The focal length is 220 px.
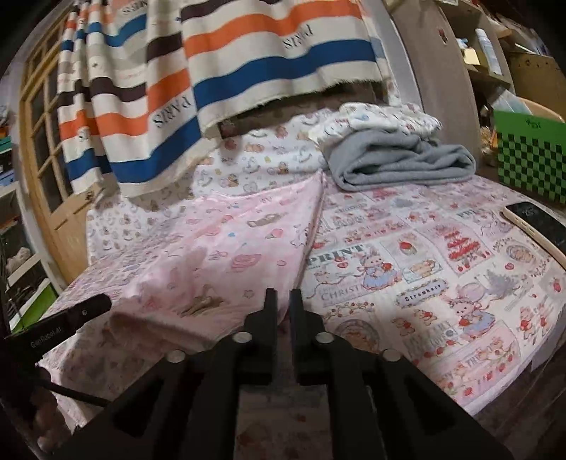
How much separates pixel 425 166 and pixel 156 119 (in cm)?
55.2

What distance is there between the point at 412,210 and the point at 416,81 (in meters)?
0.506

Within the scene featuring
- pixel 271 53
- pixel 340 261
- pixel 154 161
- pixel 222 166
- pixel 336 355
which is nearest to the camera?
pixel 336 355

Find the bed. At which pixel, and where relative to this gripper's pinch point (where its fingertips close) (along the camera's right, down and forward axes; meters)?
(442, 283), offset (0.113, -0.004, -0.005)

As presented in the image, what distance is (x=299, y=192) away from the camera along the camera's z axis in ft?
1.183

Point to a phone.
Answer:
[537, 226]

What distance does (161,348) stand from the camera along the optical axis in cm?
12.3

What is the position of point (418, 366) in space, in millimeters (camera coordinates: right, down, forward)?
(70, 66, 82)

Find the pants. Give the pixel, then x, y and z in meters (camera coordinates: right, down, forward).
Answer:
[226,255], at (-0.057, 0.017, 0.211)

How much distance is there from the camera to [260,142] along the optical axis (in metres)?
0.494

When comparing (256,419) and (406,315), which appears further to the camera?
(406,315)

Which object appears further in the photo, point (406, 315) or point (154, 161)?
point (154, 161)

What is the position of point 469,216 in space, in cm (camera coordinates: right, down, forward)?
(20.0, -2.4, 16.9)

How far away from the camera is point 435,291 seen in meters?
0.121

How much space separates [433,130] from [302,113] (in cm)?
37.8

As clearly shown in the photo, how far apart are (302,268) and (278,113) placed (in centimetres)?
54.5

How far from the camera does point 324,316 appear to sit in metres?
0.136

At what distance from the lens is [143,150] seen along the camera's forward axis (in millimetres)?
424

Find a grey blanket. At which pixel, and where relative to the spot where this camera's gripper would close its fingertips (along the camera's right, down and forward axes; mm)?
(399,163), offset (189, -160, 176)

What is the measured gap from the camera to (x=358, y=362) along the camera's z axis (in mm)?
61

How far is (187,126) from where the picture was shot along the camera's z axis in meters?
0.456
